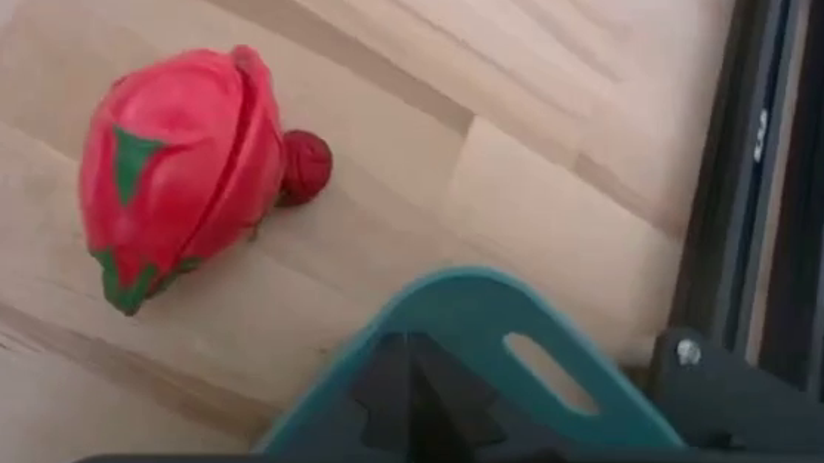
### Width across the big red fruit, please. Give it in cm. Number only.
5.3

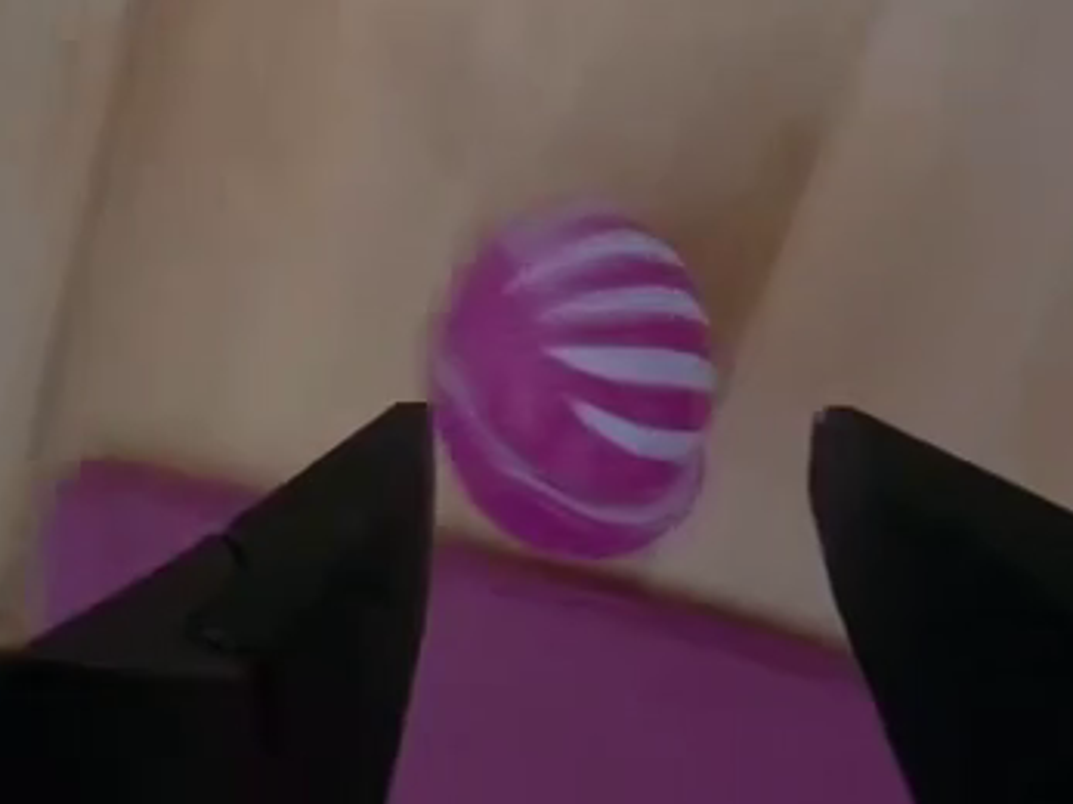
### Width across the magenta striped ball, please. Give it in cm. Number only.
4.6

